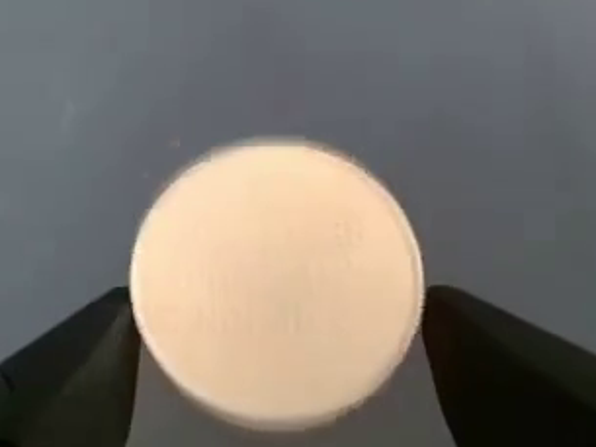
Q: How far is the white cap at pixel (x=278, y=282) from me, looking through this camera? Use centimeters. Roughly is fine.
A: About 10 centimeters
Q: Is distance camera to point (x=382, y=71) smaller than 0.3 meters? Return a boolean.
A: True
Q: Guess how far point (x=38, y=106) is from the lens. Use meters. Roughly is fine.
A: About 0.18 meters
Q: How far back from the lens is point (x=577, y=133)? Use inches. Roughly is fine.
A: About 7 inches
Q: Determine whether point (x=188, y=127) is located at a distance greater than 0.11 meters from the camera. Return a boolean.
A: True
